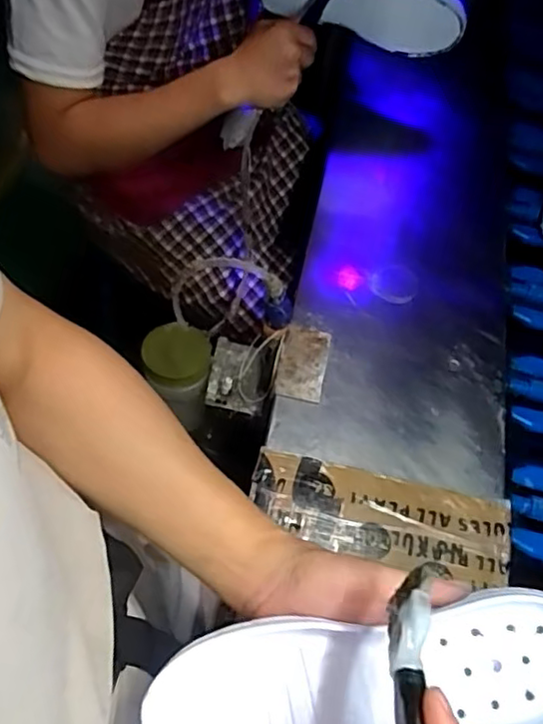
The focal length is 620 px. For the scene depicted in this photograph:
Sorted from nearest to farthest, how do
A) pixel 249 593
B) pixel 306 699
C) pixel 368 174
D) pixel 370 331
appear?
pixel 306 699 < pixel 249 593 < pixel 370 331 < pixel 368 174

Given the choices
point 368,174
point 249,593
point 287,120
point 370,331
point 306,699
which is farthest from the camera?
point 287,120

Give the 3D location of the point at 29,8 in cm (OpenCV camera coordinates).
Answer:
(-24.2, -35.4, 64.3)

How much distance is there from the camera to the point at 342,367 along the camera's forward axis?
2.127 ft

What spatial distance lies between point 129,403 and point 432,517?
309 mm

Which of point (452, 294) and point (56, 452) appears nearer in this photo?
point (56, 452)

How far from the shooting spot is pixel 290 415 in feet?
1.978

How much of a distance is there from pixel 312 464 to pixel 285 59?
1.395 ft

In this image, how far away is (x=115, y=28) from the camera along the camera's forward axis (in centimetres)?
74.2

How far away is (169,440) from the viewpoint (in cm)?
41.8

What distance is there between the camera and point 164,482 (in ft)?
1.334

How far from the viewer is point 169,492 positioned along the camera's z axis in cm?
40.6

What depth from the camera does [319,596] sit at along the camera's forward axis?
0.373 metres

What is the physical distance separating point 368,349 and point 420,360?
0.058 metres

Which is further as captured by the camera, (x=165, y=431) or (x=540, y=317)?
(x=540, y=317)

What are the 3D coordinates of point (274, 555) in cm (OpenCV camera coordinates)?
(0.3, 12.5, 39.1)

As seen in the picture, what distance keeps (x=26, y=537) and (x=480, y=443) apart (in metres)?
0.471

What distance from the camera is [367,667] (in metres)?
0.352

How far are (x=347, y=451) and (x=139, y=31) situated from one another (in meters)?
0.558

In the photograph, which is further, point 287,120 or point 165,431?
point 287,120

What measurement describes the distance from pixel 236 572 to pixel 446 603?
132 millimetres

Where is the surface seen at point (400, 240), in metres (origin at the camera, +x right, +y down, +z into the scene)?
(0.186, -0.171, 0.879)

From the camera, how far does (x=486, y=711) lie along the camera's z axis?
1.123ft
